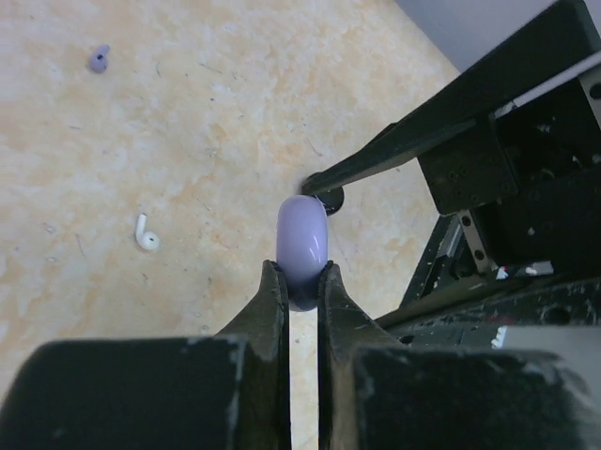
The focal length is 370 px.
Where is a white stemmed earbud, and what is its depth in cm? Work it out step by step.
Location: (148, 241)
Opposite edges: (137, 220), (153, 250)
Apparent size = sqrt((153 - 137)**2 + (250 - 220)**2) = 34 px
Physical size ~ 2.9 cm
Depth = focal length * physical size / apparent size = 370 * 2.9 / 34 = 31.6 cm
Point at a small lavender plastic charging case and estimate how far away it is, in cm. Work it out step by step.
Location: (301, 248)
Opposite edges: (276, 253), (327, 253)
Apparent size = 327 - 276 = 51 px
Physical size ~ 1.9 cm
Depth = focal length * physical size / apparent size = 370 * 1.9 / 51 = 13.8 cm
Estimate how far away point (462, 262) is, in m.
0.478
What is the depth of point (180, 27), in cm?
39.2
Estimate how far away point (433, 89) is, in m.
0.579
